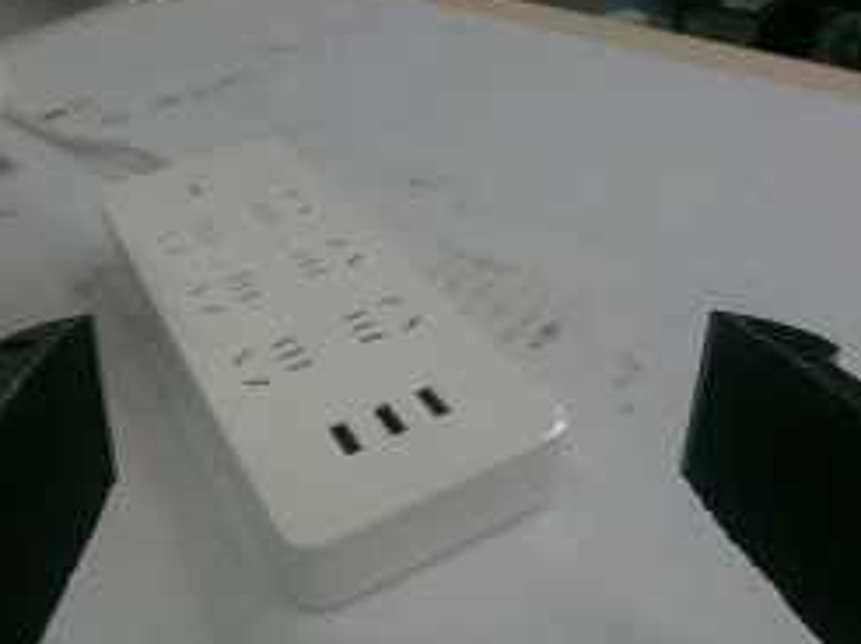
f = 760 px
Operator: What's the minimum gripper opening that fits around the power strip near (393,428)? Answer in mm.
Robot: about 86 millimetres
Operator: distance camera the power strip near (393,428)
Answer in mm.
Robot: about 211 millimetres
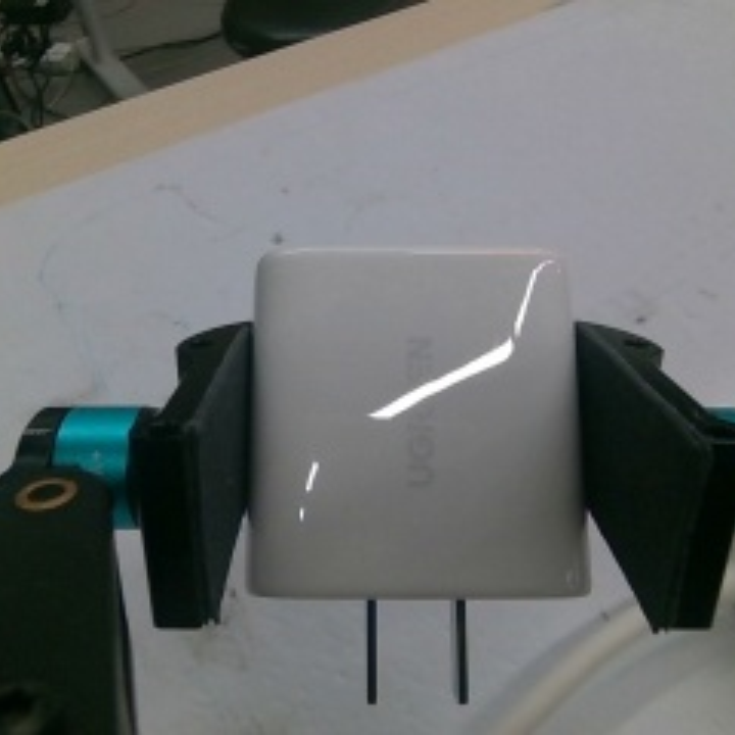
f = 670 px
Operator: What's the minimum gripper opening that fits around the charger block near (418,497)? Answer in mm.
Robot: about 40 millimetres
Operator: distance camera the charger block near (418,497)
Answer in mm.
Robot: about 80 millimetres
